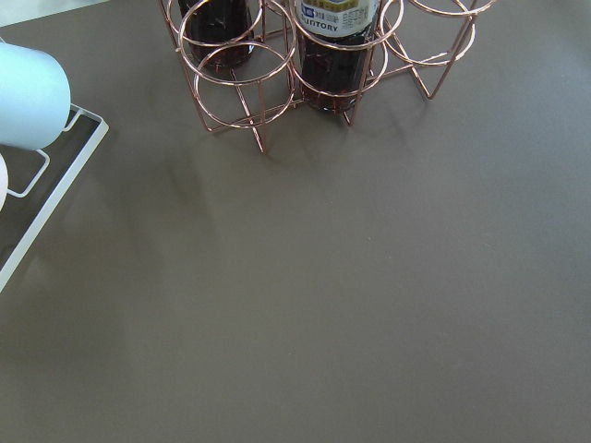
depth at the surface at (309,167) = 0.410 meters.
which farther the surface at (575,77) vs the surface at (184,429) = The surface at (575,77).
depth at the surface at (330,346) = 0.361 meters.
the surface at (493,317) observed depth = 0.370 meters.
viewer distance to the surface at (536,281) = 0.380 meters.
camera-to-surface at (353,161) distance = 0.413 meters.
